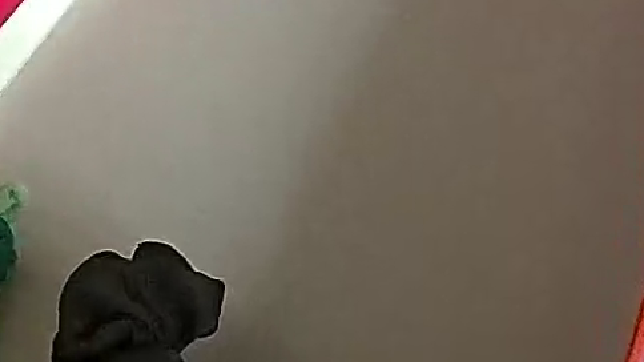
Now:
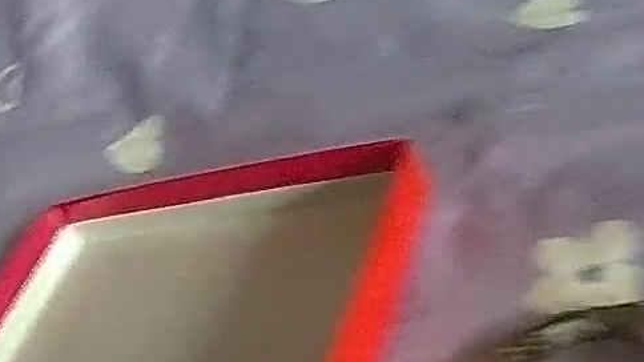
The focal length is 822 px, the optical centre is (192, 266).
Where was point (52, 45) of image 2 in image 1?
out of view
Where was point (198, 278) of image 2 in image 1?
out of view
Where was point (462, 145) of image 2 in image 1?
out of view
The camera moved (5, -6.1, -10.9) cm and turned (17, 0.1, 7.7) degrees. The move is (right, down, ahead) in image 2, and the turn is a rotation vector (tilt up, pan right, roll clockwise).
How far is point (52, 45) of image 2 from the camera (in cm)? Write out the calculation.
In image 1: out of view, so can't triangulate
Depth ≈ 54.5 cm
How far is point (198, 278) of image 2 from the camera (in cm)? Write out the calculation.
In image 1: out of view, so can't triangulate
Depth ≈ 36.6 cm
